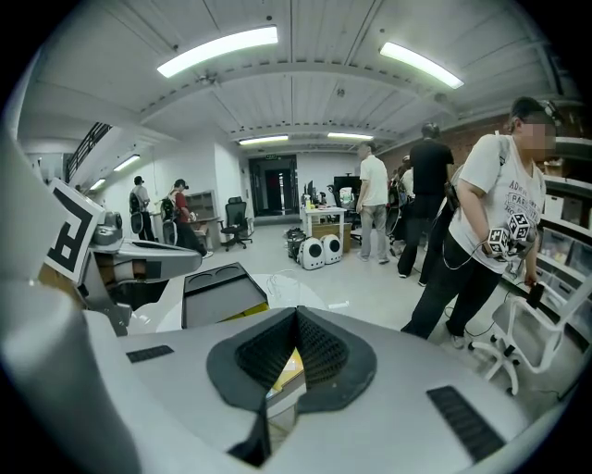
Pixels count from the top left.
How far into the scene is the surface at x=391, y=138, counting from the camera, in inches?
119.7 inches, roughly.
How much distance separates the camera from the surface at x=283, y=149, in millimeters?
Maybe 4228 millimeters.
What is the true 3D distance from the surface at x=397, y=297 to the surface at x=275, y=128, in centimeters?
About 414.9 centimeters apart.
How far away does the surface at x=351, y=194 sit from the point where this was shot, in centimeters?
356.0 centimeters.
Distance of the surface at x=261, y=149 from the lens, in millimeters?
4092 millimeters from the camera.
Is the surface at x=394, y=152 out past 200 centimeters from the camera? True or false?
true
